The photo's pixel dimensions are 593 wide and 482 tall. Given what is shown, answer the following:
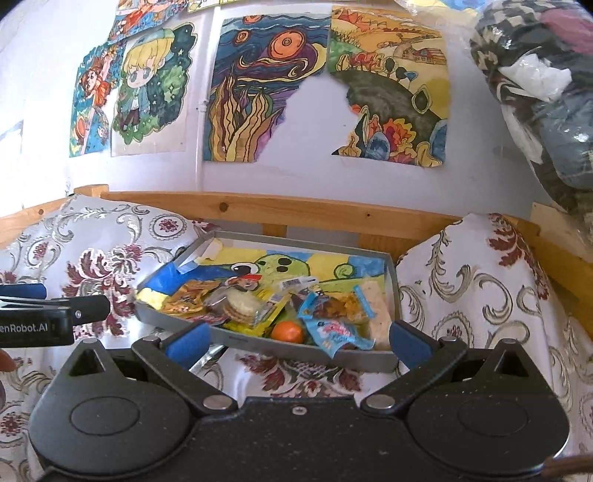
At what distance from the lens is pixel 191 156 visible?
587 millimetres

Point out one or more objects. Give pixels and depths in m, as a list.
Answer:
- light-blue packet (332,332): 0.295 m
- grey tray (289,345): 0.290 m
- gold packet (189,297): 0.378 m

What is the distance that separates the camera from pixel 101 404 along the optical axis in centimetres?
4.4

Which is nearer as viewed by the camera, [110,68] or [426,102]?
[426,102]

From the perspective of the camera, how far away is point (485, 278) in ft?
0.953

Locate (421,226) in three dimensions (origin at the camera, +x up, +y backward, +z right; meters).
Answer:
(0.055, -0.489, 0.231)

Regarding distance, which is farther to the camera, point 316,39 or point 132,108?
point 132,108

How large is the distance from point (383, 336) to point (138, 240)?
1.360 feet

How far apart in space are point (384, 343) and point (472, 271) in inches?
6.15

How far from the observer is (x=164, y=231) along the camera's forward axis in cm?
46.1

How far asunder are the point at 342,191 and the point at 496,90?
1.236 feet

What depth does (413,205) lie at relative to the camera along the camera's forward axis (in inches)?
21.63

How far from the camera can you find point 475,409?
46 mm

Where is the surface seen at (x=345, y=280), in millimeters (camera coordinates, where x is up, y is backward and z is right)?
(-41, -463, 77)

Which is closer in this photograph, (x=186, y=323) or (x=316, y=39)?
(x=186, y=323)

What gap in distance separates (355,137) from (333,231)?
0.204 m

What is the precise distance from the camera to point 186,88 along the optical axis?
1.756ft

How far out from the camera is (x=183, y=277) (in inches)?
17.13
